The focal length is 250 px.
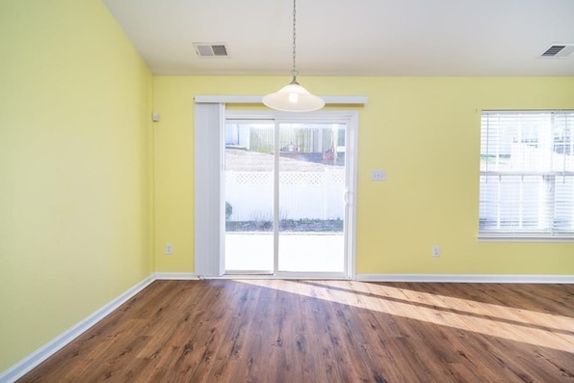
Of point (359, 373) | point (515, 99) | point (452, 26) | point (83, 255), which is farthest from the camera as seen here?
point (515, 99)

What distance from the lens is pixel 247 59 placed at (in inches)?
111

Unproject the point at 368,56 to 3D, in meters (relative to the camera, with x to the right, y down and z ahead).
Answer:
(0.89, -1.48, 2.78)

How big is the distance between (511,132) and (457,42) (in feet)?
4.52

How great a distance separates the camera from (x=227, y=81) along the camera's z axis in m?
3.06

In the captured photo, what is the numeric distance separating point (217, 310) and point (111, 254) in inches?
44.4

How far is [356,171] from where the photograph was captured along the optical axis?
10.1 feet

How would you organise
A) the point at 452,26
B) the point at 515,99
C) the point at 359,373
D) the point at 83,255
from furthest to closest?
1. the point at 515,99
2. the point at 452,26
3. the point at 83,255
4. the point at 359,373

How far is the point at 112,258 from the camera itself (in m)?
2.39

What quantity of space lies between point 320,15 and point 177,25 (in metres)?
1.37

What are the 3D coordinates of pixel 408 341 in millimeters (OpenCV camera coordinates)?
(932, 1149, 1928)

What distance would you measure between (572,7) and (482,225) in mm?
2249

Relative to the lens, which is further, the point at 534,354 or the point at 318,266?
the point at 318,266

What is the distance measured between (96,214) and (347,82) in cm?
295

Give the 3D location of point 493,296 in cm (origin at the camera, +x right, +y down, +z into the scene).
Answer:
(222, 113, 271)

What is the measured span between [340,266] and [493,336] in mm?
1542

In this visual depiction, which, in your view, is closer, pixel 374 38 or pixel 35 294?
pixel 35 294

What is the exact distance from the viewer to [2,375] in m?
1.46

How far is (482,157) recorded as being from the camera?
3.12 m

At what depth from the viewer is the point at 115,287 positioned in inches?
95.3

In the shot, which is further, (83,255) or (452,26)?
(452,26)

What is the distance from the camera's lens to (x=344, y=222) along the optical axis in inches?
125

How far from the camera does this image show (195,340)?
193cm
